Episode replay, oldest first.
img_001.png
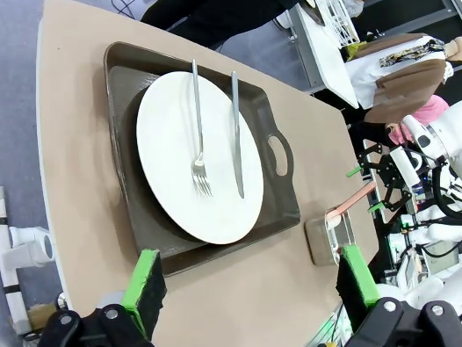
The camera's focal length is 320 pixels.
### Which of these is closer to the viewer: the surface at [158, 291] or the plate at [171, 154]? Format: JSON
{"result": "surface at [158, 291]"}

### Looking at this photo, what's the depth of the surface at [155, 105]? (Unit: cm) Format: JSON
{"result_cm": 39.5}

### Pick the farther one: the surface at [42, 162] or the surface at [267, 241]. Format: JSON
{"result": "surface at [267, 241]"}

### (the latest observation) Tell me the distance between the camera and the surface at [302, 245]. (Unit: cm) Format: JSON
{"result_cm": 65.3}

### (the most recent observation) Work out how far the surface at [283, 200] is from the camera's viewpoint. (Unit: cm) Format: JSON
{"result_cm": 61.8}

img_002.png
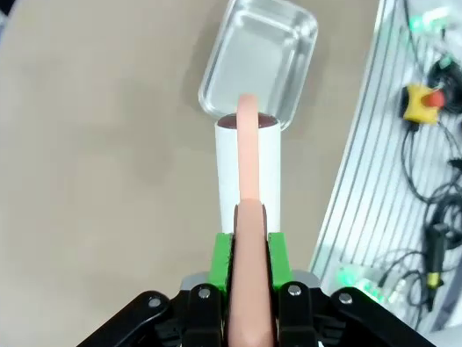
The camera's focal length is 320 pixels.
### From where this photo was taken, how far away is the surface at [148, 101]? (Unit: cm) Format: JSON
{"result_cm": 43.9}

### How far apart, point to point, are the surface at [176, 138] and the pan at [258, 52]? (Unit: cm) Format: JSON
{"result_cm": 17.7}

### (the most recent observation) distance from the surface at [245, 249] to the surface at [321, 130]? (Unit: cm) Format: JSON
{"result_cm": 38.7}

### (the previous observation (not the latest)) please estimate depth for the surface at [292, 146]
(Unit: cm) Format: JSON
{"result_cm": 74.3}

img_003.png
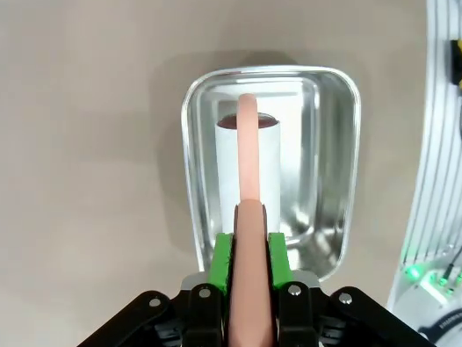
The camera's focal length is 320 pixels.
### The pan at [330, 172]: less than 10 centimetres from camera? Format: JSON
{"result": false}

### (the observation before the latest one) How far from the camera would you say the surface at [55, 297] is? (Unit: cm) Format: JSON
{"result_cm": 44.3}

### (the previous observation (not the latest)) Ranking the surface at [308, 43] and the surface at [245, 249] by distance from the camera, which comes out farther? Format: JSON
{"result": "surface at [308, 43]"}

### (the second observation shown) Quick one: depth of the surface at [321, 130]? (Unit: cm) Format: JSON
{"result_cm": 47.9}

